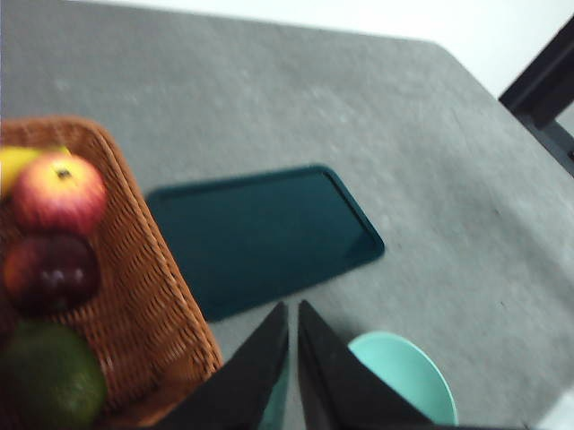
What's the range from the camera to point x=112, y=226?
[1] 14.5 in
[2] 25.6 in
1
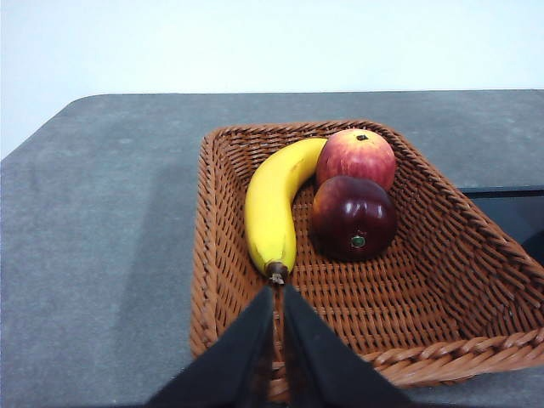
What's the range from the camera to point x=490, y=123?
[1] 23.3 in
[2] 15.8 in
1
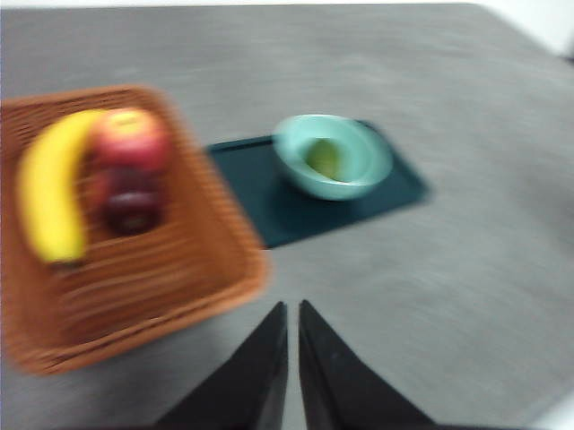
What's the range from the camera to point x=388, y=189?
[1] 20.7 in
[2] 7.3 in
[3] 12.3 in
1
